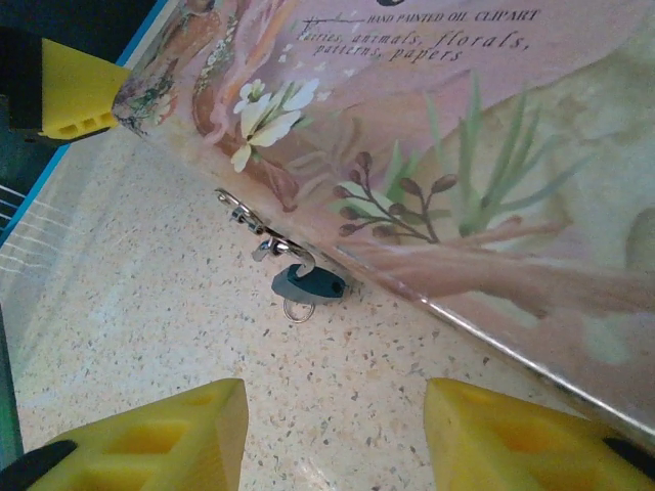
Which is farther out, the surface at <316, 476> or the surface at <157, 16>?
surface at <157, 16>
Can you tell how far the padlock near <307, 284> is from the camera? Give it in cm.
15.8
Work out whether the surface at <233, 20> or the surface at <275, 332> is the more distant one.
surface at <275, 332>
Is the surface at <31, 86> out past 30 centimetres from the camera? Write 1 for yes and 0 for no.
0
